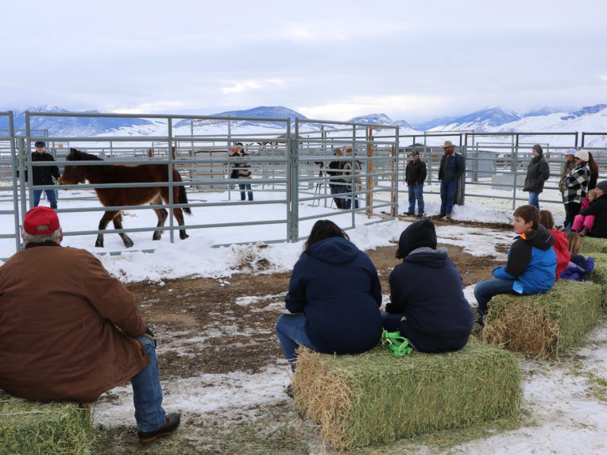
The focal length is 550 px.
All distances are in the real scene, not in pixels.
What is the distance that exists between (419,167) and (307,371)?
33.9 feet

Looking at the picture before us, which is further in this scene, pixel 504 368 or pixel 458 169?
pixel 458 169

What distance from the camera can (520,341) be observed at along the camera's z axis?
4635 millimetres

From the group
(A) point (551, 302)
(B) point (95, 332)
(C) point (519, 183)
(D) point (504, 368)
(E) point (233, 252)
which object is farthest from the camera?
(C) point (519, 183)

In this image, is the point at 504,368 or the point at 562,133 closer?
the point at 504,368

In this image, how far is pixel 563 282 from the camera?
17.3 ft

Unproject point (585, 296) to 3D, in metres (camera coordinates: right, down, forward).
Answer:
(2.56, 0.63, 4.96)

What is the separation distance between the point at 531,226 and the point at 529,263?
327 mm

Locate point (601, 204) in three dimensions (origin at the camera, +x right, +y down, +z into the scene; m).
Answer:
(4.07, -0.31, 7.48)

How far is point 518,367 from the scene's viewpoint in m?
3.48

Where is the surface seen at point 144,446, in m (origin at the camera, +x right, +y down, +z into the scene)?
(-0.89, 1.23, 3.10)

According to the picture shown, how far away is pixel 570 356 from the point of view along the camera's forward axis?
452 cm

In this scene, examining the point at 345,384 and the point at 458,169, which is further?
the point at 458,169

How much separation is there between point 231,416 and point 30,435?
51.8 inches

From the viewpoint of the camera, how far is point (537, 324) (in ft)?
14.8

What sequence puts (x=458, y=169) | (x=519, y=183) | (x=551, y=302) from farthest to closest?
(x=519, y=183)
(x=458, y=169)
(x=551, y=302)

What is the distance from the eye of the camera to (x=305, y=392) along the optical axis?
11.1 ft

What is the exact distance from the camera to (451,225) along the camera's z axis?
12.3 m

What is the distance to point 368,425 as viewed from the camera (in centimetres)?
305

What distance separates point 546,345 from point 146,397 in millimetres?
3186

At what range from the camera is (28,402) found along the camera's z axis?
2.62m

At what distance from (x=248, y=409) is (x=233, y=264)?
422cm

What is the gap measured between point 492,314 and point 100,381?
3.39 m
